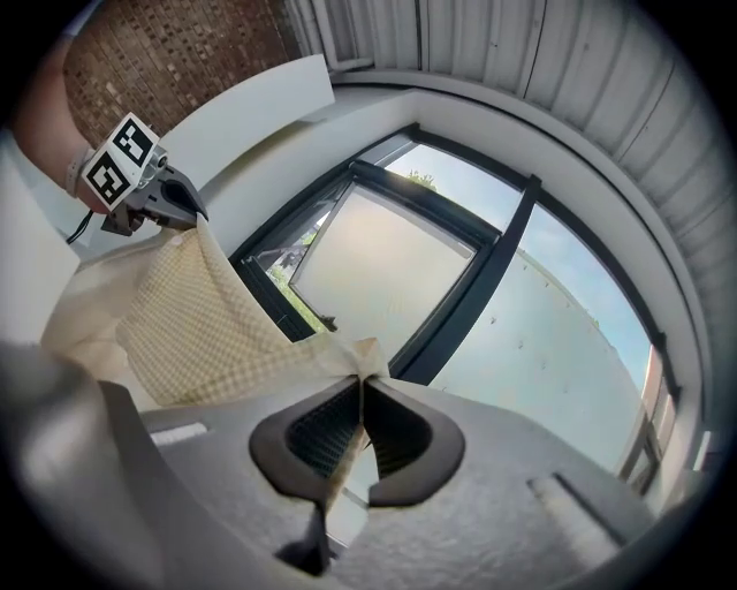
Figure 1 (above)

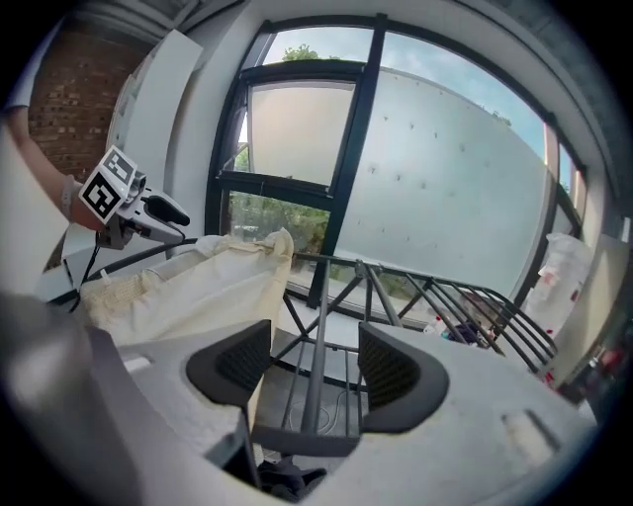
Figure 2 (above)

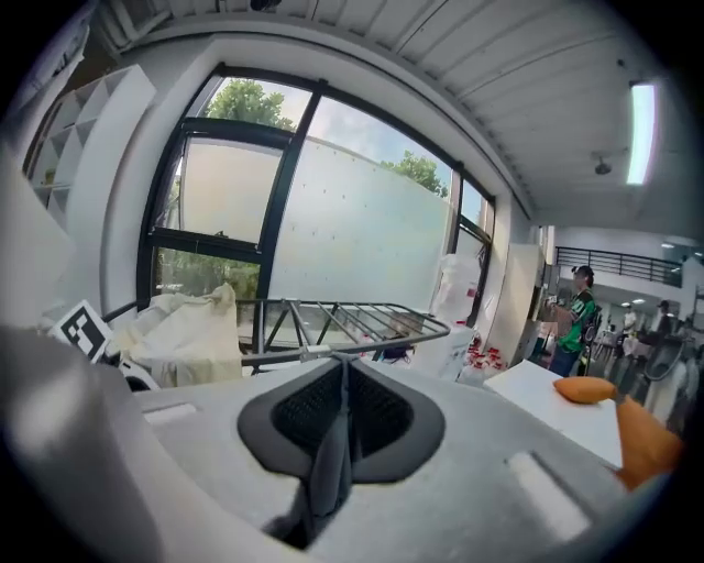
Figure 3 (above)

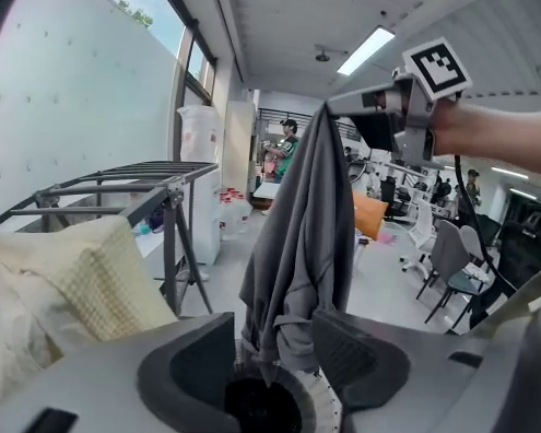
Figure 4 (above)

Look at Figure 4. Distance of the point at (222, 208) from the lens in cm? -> 182.8 cm.
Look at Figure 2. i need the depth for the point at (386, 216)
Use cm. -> 78.5 cm.
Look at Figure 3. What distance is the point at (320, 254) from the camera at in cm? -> 118.6 cm.
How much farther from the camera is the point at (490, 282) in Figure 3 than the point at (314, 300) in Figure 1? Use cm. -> 103.8 cm.
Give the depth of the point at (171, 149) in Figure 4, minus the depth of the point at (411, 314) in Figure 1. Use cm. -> 84.9 cm.
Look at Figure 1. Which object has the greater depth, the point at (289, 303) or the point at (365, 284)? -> The point at (365, 284).
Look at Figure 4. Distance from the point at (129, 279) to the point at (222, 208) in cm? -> 174.3 cm.
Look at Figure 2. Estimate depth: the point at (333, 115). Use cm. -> 70.9 cm.
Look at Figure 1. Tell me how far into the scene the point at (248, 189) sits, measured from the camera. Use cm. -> 57.3 cm.
